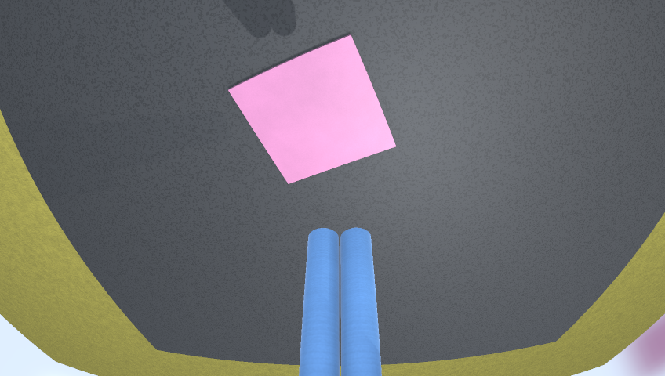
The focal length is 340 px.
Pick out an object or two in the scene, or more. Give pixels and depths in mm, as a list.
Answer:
- tile [315, 110]: 229 mm

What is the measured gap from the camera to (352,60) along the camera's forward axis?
20.5 centimetres

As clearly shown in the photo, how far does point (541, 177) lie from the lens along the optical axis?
0.268 meters

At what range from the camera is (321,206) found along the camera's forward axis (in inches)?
11.37

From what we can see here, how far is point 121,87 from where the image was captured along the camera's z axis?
0.214 m

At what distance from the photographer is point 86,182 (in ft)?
0.893

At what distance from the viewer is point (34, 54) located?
18.6 cm

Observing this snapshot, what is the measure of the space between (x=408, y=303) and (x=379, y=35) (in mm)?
314

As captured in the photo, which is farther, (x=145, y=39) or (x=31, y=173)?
(x=31, y=173)

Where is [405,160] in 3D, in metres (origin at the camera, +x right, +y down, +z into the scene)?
(0.057, -0.022, 0.258)

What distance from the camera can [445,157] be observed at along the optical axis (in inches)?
10.08

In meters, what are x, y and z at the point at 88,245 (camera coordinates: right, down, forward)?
(-0.296, 0.070, 0.334)

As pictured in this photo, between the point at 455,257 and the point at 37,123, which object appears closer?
the point at 37,123

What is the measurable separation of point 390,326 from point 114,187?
0.376 metres

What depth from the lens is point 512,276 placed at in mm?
364

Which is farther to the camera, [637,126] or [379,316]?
[379,316]

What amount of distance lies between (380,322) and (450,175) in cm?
24.6

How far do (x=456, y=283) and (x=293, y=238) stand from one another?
198 millimetres
